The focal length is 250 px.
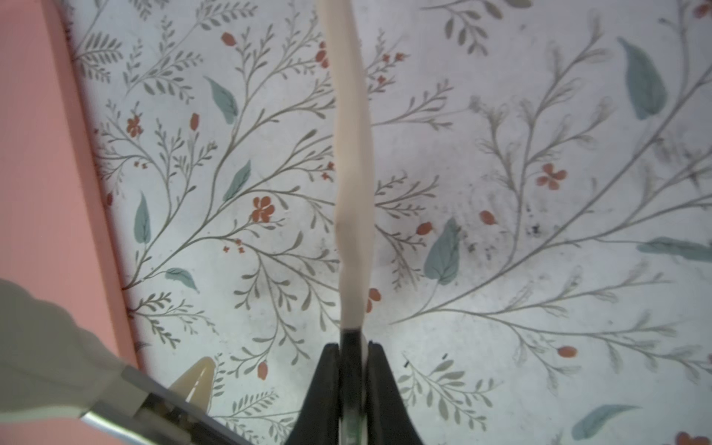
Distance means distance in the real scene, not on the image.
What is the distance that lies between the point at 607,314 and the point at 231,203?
205 mm

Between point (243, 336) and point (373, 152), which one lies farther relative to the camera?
point (243, 336)

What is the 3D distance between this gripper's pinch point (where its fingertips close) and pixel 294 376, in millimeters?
79

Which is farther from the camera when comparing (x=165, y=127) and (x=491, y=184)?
(x=165, y=127)

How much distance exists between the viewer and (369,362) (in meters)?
0.08

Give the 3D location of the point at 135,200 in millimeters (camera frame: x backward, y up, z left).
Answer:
(-168, 10, 148)

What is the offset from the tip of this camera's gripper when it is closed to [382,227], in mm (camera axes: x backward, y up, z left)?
(-41, 45, -17)

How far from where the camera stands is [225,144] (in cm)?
15.3

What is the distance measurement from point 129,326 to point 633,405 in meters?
0.29

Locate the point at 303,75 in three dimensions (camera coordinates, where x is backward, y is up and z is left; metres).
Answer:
(-0.140, 0.074, 0.028)

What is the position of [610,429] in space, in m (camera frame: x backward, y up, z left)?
(-0.119, -0.096, -0.123)

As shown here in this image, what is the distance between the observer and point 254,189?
0.15 meters

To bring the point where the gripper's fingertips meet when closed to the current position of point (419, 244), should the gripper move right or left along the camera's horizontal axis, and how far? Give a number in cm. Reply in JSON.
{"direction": "right", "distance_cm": 3.6}

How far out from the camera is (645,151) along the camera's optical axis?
0.11 m

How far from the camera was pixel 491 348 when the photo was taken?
0.13m

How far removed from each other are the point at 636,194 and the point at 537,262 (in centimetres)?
5.0

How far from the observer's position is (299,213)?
145 millimetres

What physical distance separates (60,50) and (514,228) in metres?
0.29

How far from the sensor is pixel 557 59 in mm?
115

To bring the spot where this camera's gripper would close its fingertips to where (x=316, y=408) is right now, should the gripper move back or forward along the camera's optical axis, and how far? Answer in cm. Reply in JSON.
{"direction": "back", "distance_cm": 3.0}

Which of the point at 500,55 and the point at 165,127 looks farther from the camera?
the point at 165,127

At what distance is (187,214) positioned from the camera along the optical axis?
161 mm

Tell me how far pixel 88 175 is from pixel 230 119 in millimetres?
104

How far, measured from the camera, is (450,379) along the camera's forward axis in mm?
133

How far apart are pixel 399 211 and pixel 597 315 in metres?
0.10
